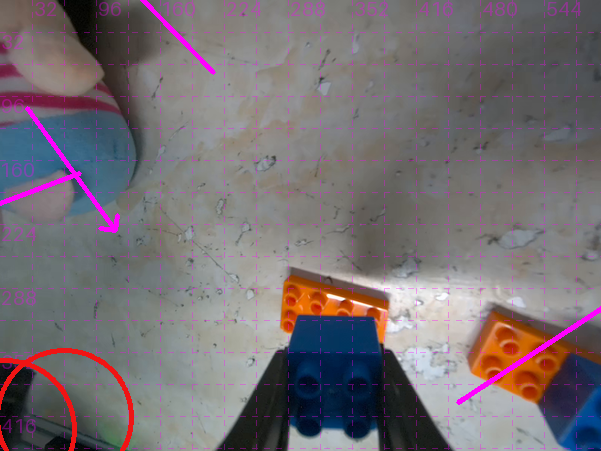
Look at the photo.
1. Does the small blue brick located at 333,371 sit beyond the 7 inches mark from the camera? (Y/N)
N
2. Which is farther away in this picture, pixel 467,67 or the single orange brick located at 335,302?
The single orange brick located at 335,302
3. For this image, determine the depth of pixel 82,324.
~9.9 inches
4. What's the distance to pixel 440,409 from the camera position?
~5.6 inches
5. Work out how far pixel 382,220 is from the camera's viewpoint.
~5.3 inches
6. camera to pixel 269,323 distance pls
~6.9 inches
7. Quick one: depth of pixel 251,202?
~6.3 inches
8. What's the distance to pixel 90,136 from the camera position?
~5.7 inches
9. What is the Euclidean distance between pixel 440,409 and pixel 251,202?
~6.3 inches
